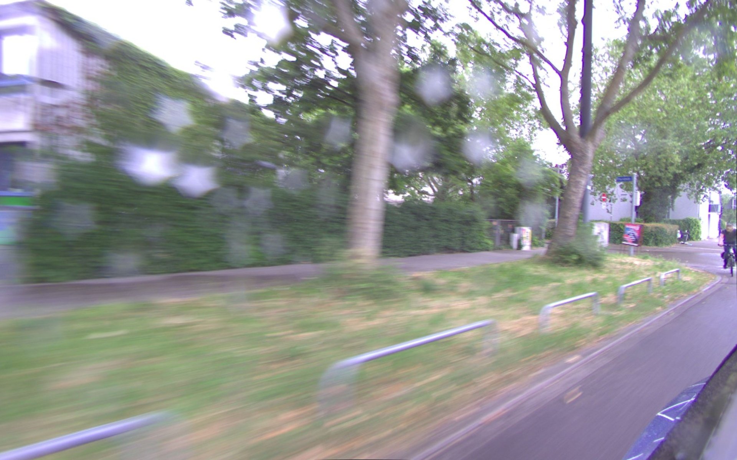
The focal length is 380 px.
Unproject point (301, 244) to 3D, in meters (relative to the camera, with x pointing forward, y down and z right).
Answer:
(10.06, 0.48, -1.63)

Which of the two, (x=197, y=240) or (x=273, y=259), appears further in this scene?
(x=273, y=259)

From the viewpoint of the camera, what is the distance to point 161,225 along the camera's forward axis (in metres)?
7.93

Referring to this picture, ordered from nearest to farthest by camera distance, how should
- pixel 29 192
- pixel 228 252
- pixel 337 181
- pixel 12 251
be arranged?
pixel 12 251 < pixel 29 192 < pixel 228 252 < pixel 337 181

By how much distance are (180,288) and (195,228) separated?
7.13 feet

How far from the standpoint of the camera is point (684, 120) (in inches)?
967

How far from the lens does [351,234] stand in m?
7.04

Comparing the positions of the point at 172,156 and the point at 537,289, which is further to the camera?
the point at 172,156

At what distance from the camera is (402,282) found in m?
7.12

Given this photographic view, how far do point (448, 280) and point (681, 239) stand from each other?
1208 inches

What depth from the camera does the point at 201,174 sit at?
823 centimetres

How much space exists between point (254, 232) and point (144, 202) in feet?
8.05

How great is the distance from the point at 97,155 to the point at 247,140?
11.3 ft

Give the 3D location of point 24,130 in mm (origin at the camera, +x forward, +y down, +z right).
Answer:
(12616, -3028, -11224)

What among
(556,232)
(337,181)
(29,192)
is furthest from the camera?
(556,232)

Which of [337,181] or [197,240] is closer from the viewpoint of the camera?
[197,240]

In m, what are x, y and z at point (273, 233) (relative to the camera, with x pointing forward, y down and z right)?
(9.47, 0.18, -2.24)

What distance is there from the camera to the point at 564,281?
28.8ft

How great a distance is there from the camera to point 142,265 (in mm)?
7711

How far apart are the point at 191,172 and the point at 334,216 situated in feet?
12.7

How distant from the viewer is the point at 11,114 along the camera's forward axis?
12.6 metres

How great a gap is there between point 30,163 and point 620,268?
1478 cm

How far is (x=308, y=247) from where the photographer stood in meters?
10.2
